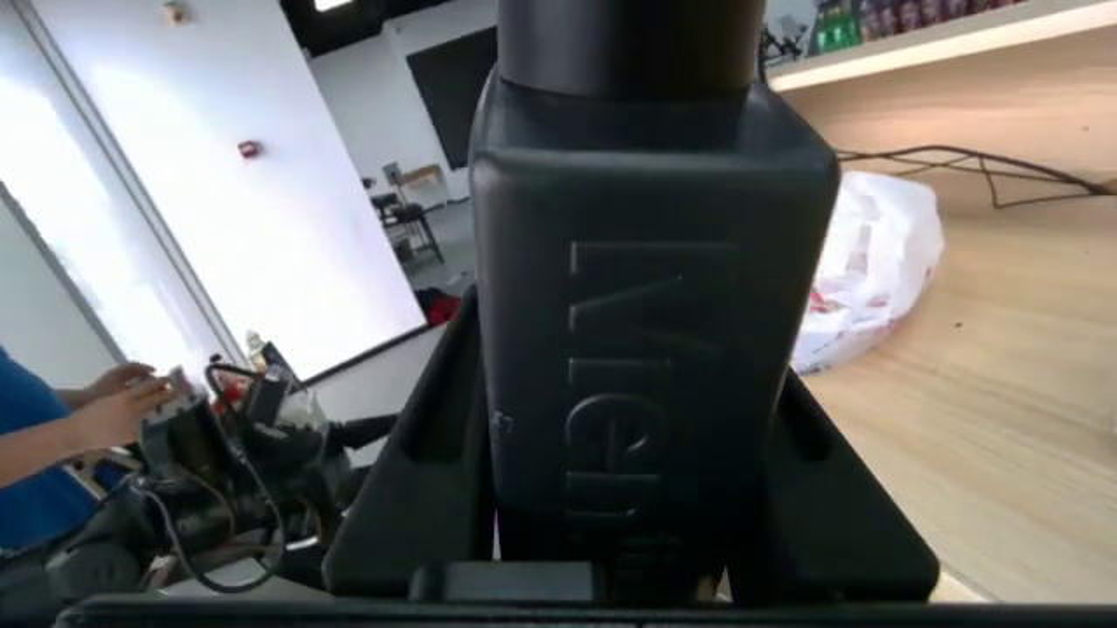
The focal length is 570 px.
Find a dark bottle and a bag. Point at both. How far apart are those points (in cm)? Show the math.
Dark bottle: pixel (653, 175), depth: about 5.4 cm
Bag: pixel (882, 250), depth: about 48.0 cm
Offset across the image: about 26.8 cm
Depth offset = 48.0 - 5.4 = 42.6 cm
Distance = sqrt(offset across the image^2 + depth offset^2) = sqrt(26.8^2 + 42.6^2) = 50.3 cm
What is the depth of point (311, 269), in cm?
328.6
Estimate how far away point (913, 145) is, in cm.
77.3
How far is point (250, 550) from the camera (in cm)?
43.9
